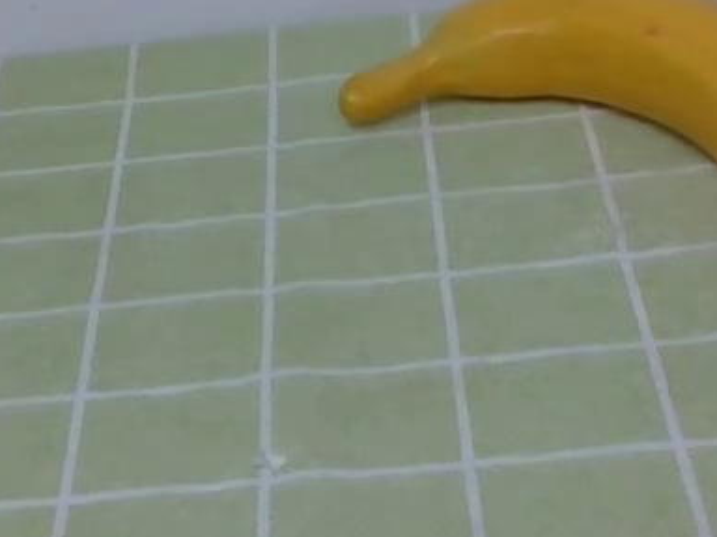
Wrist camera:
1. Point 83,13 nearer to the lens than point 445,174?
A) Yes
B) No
B) No
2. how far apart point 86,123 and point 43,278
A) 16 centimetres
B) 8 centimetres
B) 8 centimetres
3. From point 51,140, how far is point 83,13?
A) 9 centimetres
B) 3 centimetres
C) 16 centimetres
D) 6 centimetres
D) 6 centimetres
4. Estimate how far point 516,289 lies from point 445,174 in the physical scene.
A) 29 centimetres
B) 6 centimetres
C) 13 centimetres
B) 6 centimetres
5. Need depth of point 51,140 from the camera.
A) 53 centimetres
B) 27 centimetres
A) 53 centimetres
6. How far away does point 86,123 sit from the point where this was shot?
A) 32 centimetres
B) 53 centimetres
B) 53 centimetres
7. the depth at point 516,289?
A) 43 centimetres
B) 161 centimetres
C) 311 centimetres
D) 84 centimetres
A) 43 centimetres
